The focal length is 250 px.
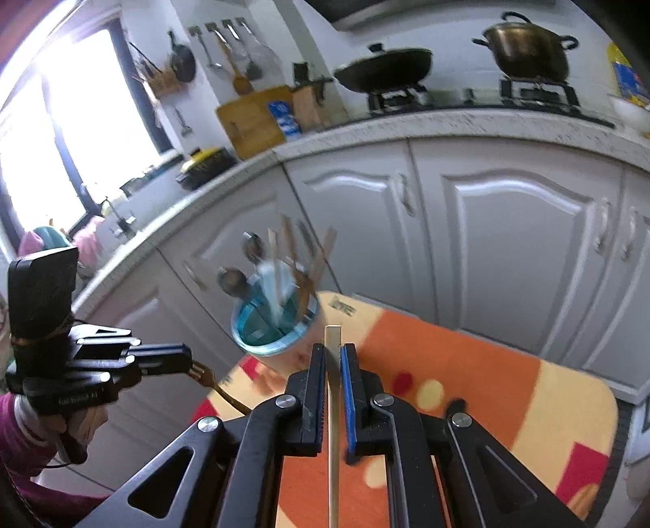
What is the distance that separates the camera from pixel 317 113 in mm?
870

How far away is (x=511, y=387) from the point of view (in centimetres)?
22.9

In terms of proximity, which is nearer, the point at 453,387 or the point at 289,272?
the point at 453,387

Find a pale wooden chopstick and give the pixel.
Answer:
(332,405)

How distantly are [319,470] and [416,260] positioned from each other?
0.572 meters

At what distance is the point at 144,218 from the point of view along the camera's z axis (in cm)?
88.7

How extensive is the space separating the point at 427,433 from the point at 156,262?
2.302 feet

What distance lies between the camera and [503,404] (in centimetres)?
21.9

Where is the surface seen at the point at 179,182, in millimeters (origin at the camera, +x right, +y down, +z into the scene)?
(-598, -431, 823)

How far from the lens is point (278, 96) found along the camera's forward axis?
2.888ft

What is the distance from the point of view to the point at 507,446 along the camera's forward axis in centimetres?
18.1

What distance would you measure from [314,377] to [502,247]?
527mm

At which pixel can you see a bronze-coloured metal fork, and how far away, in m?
[203, 373], 0.182 m

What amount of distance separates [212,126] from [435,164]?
3.202 feet

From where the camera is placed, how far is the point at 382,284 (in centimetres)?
85.1

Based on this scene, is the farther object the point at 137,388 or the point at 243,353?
the point at 243,353

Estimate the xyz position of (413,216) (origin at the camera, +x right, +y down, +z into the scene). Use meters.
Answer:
(0.207, -0.174, 0.562)

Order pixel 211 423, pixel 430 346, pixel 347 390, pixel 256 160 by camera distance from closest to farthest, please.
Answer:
pixel 211 423
pixel 347 390
pixel 430 346
pixel 256 160

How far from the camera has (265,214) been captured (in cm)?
76.0
